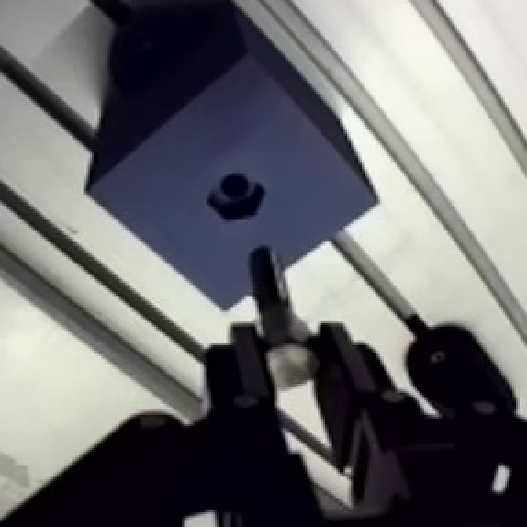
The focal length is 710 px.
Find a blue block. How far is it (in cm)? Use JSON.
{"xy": [224, 166], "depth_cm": 23.5}
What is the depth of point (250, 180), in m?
0.248
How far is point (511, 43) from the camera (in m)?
0.272
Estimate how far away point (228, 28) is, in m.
0.238
